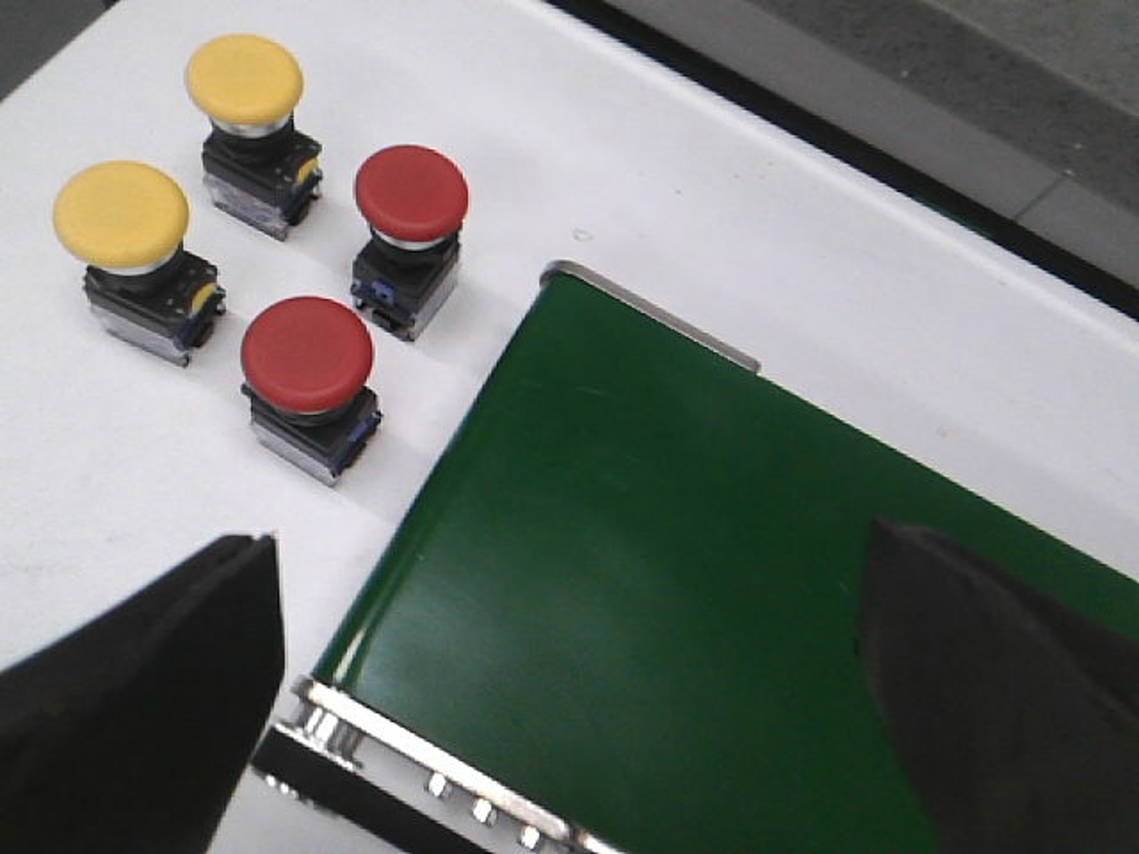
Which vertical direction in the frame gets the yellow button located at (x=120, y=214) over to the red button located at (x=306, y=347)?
down
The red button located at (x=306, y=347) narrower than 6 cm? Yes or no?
yes
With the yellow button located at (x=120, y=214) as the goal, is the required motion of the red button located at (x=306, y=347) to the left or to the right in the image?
left
